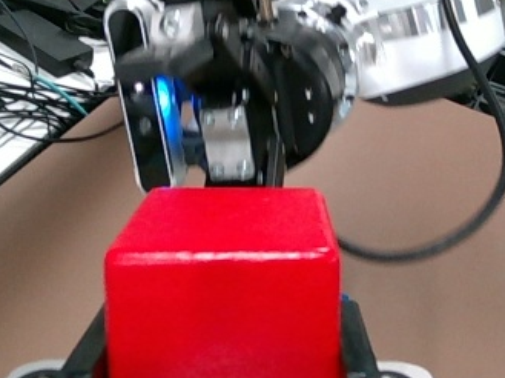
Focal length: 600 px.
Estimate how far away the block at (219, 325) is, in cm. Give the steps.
Physical span ~ 4.8 cm
Edge pixels: (106, 325), (338, 325)
Apparent span = 338 - 106 = 232 px
Depth = focal length * physical span / apparent span = 600 * 4.8 / 232 = 12.4 cm
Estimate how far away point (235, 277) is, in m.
0.12
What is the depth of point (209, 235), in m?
0.13
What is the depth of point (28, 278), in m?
0.67
